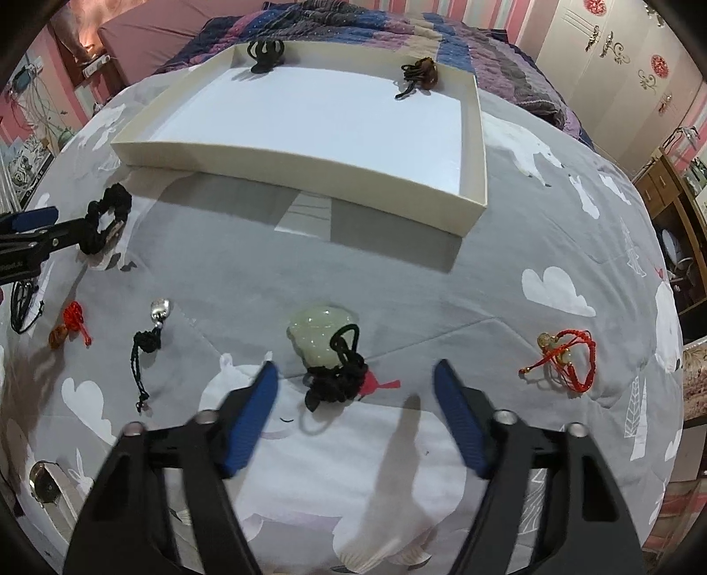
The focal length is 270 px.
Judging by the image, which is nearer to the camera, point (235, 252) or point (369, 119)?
point (235, 252)

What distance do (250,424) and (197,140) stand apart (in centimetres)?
24.5

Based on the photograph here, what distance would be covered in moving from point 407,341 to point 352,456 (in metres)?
0.067

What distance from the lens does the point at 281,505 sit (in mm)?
104

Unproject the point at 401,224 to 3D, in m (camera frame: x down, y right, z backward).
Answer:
(-0.042, 0.030, -0.170)

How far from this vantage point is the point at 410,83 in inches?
9.84

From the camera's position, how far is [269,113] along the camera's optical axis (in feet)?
0.691

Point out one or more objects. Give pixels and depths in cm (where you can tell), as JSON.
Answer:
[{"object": "pale green jade pendant", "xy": [316, 332], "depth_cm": 14.1}, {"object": "black cord", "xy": [153, 336]}, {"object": "white tray", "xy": [473, 146], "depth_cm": 18.6}]

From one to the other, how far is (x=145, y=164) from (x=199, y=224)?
0.115 meters

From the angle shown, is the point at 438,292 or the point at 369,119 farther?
the point at 369,119

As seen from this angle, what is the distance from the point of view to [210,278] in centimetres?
14.8

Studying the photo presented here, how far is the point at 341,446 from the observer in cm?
12.0

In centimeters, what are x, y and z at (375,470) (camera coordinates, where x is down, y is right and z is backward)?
(9.1, 1.1, -11.5)

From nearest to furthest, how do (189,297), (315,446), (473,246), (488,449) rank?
1. (488,449)
2. (315,446)
3. (189,297)
4. (473,246)

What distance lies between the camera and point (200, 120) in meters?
0.208

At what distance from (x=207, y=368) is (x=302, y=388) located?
54mm

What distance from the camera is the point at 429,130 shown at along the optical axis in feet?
0.699

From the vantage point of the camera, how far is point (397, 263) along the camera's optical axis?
0.159 meters
